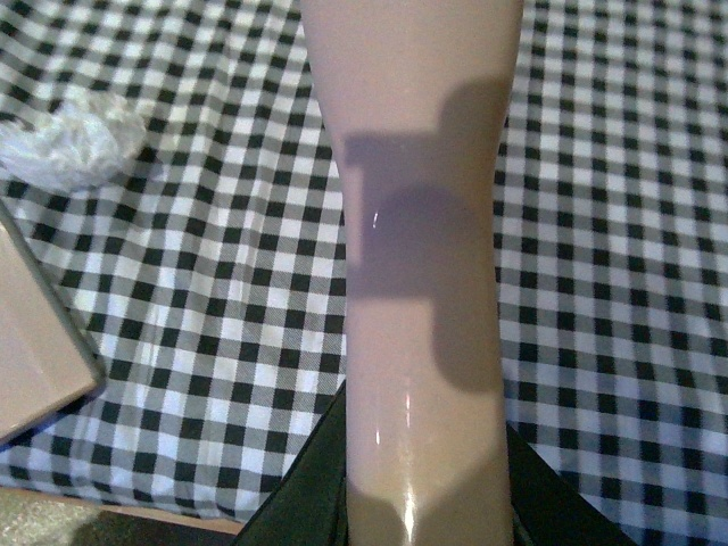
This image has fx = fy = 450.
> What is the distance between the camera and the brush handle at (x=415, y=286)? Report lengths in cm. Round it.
7 centimeters
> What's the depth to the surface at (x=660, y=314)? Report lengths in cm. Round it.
24 centimeters
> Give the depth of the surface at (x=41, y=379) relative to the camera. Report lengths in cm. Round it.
21 centimeters
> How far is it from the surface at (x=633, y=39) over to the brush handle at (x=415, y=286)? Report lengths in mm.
312 millimeters
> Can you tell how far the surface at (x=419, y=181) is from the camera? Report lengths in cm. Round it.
7 centimeters
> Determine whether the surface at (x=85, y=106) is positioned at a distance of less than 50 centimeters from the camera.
yes
